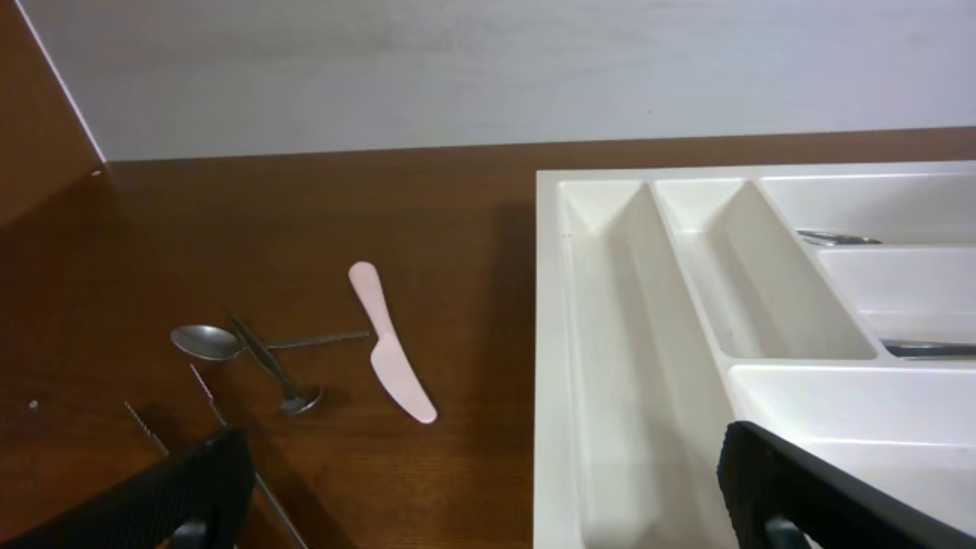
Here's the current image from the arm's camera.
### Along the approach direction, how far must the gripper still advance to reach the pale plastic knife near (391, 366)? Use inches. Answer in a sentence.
The remaining forward travel before the fingers are even with the pale plastic knife near (391, 366) is 7.6 inches.

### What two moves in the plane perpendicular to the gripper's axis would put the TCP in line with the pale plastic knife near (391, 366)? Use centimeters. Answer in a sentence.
To center the pale plastic knife near (391, 366) on the tool axis, the gripper moves 6.5 centimeters to the left and 12.3 centimeters down.

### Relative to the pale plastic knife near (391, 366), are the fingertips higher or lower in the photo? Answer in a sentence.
In the photo, the fingertips appear lower than the pale plastic knife near (391, 366).

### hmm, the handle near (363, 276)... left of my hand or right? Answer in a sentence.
The side of the gripper that the handle near (363, 276) is on is the left.

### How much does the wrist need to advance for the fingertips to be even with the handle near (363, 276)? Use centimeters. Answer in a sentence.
Only counting the approach direction, the handle near (363, 276) is forward of the fingertip plane by 29.0 centimeters.

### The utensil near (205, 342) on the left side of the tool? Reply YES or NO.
YES

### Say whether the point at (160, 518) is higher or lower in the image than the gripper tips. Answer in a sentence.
The point at (160, 518) is lower in the image.

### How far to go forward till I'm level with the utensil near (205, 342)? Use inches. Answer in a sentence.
For the fingertips to be even with the utensil near (205, 342), the arm must advance 8.7 inches.

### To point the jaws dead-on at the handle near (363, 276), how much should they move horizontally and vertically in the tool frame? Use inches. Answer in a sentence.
The in-plane displacement from the gripper axis to the handle near (363, 276) amounts to 4.1 inches to the left and 4.2 inches down.

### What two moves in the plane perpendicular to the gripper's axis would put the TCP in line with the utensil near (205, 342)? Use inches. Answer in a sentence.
The in-plane displacement from the gripper axis to the utensil near (205, 342) amounts to 8.0 inches to the left and 4.9 inches down.

